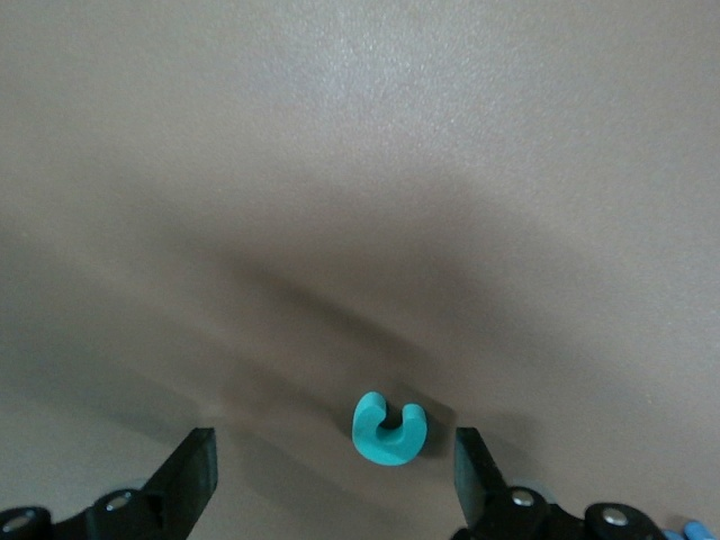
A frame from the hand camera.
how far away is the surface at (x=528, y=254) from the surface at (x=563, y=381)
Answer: roughly 4.6 centimetres
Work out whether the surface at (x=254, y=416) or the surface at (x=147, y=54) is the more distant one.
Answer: the surface at (x=254, y=416)
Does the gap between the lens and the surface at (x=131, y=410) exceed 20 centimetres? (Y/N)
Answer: N
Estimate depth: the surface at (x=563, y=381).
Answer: roughly 14.5 centimetres
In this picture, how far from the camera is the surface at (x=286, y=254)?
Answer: roughly 13.8 centimetres
